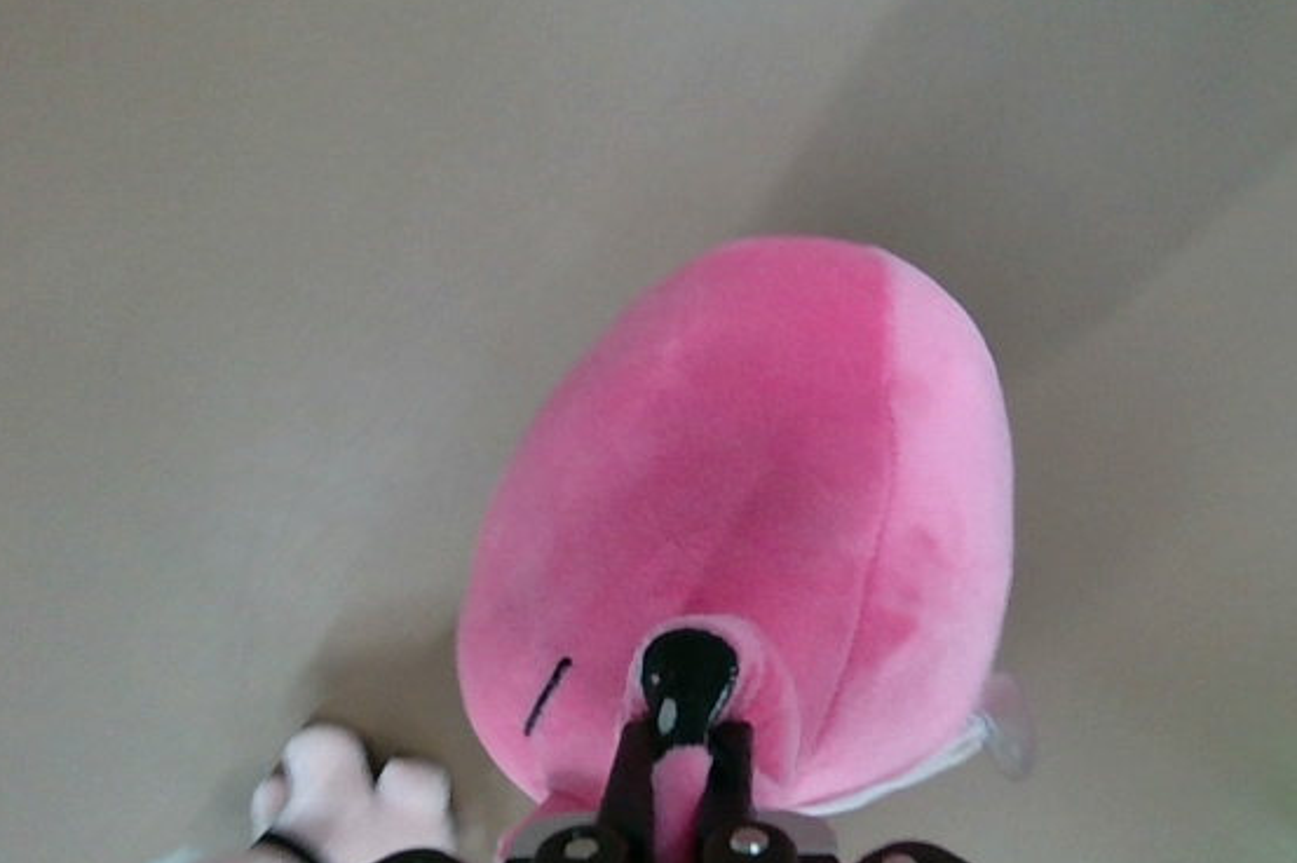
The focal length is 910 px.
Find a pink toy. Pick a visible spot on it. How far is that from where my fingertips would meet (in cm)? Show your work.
Where the fingertips would meet: pixel (686, 770), depth ≈ 16.4 cm
Pink toy: pixel (770, 470), depth ≈ 17.9 cm
Forward = object depth − fingertip depth = 17.9 − 16.4 = 1.5 cm
Right of the fingertips ≈ 1.5 cm
Down from the fingertips ≈ -5.4 cm
Distance = √(forward² + right² + down²) = √(1.5² + 1.5² + (-5.4)²) = 5.8 cm
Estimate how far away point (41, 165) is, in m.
0.40
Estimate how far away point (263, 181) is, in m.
0.40
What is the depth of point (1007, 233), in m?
0.40
